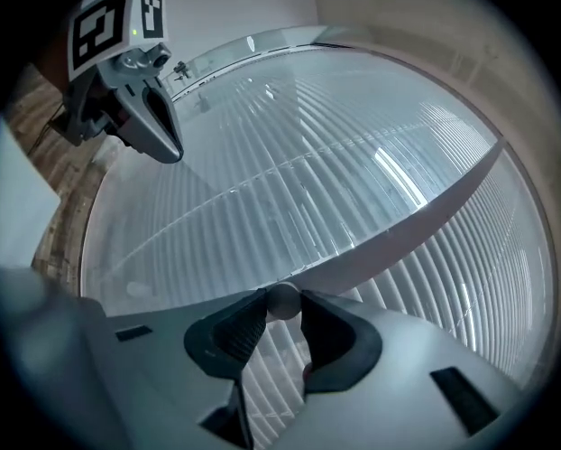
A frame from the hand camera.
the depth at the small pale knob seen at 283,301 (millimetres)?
Roughly 107 millimetres.

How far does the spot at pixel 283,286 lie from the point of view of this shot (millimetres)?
Roughly 109 millimetres.

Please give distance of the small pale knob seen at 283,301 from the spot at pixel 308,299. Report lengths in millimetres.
Roughly 28 millimetres.

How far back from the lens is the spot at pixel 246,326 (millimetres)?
Roughly 78 millimetres.

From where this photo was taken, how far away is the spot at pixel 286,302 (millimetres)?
Roughly 106 millimetres.

